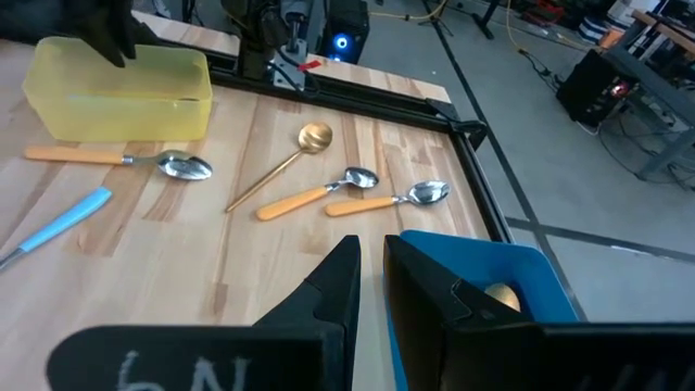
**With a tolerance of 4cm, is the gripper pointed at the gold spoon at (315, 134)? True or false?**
False.

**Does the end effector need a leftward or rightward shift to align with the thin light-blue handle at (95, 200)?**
left

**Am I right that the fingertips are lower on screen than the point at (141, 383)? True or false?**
False.

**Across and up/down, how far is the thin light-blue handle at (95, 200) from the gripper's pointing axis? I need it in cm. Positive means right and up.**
[-26.7, -7.8]

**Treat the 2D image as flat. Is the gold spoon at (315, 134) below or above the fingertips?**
Above.

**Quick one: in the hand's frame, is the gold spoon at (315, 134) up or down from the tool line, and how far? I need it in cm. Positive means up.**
-4.7

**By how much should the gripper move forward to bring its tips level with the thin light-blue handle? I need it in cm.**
23.7

